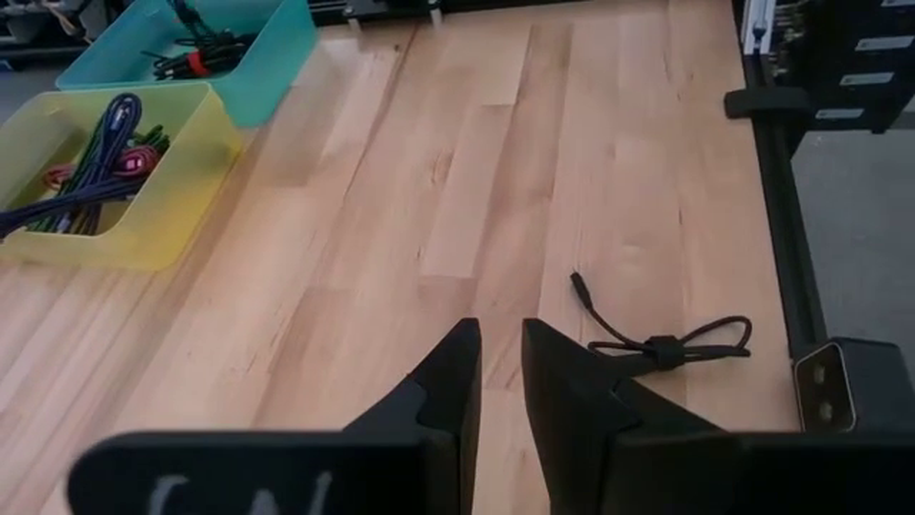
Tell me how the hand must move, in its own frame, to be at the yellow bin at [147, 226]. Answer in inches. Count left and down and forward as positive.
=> 10.8, 1.9, 10.8
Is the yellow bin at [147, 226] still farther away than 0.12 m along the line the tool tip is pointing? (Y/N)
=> Y.
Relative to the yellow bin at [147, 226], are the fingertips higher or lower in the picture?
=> Lower.
